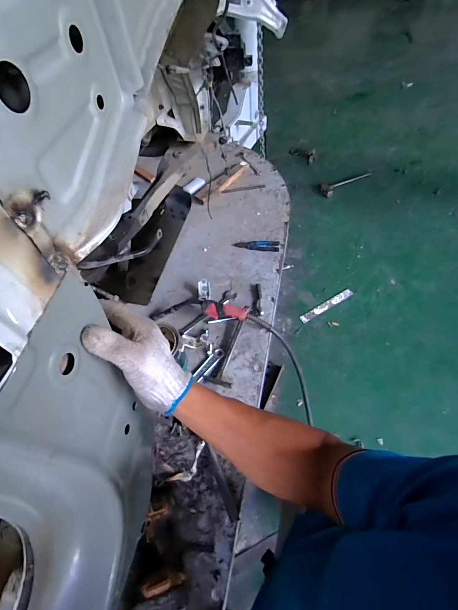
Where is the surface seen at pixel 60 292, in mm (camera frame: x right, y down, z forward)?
(-147, -11, 275)

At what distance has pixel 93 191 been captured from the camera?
29.8cm

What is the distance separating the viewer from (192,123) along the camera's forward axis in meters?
1.075

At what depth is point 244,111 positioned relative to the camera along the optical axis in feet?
7.295

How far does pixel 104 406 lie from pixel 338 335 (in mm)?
1551

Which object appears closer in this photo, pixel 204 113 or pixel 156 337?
pixel 156 337

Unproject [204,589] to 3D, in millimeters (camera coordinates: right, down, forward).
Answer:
(-60, 708, 782)

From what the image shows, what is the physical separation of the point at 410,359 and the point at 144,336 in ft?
5.343

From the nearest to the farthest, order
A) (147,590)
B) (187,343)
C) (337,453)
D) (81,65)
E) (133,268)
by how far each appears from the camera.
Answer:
(81,65) → (337,453) → (147,590) → (187,343) → (133,268)

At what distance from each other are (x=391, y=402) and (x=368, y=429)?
186mm

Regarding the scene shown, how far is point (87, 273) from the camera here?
3.053 feet

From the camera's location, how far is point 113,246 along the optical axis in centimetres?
103.8

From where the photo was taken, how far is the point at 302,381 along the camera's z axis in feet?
4.123

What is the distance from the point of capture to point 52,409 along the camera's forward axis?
0.269 meters

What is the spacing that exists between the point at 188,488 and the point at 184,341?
450 mm

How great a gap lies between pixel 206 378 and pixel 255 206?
93.0 centimetres

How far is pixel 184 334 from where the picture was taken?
44.58 inches

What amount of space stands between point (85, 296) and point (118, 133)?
0.567 feet

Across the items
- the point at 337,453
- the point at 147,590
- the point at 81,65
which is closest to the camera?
the point at 81,65

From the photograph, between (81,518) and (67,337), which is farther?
(81,518)

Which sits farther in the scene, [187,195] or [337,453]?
[187,195]

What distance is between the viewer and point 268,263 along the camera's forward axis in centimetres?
133.2

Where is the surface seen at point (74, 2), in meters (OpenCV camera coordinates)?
(-0.126, -0.247, 0.257)
